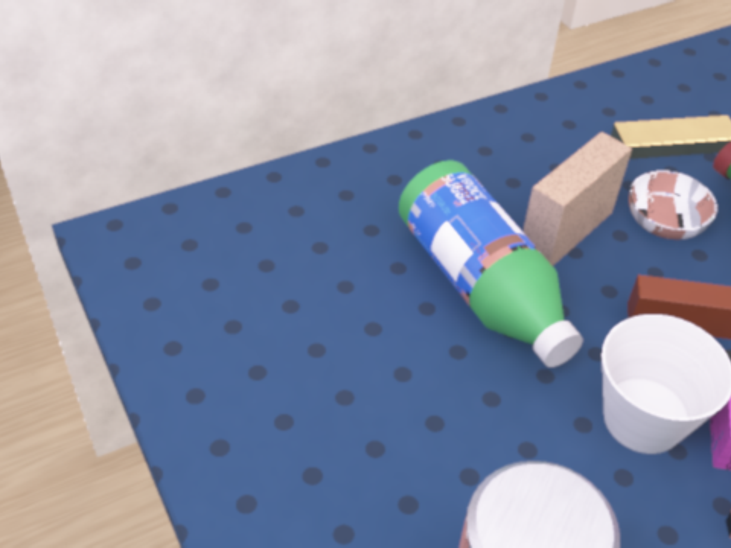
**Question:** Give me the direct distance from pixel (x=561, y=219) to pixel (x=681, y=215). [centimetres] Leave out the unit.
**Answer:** 14.2

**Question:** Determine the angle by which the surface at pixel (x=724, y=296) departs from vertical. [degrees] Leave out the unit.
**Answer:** 90

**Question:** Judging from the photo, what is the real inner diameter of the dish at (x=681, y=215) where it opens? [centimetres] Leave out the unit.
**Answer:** 6.6

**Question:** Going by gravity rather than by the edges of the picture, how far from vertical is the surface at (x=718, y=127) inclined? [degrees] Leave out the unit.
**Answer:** 90

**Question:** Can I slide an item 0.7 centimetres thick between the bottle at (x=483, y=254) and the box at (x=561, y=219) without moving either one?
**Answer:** yes

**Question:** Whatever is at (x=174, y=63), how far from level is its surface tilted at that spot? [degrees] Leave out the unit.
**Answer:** 90

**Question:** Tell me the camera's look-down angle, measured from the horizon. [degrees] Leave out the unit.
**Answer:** 48

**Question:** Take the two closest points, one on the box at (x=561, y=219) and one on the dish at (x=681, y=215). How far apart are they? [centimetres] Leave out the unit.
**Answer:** 1.1

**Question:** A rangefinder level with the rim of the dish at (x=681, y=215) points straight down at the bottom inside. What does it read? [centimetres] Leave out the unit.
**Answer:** 1.7

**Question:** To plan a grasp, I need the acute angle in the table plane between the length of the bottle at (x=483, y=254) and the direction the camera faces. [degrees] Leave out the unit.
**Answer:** 30

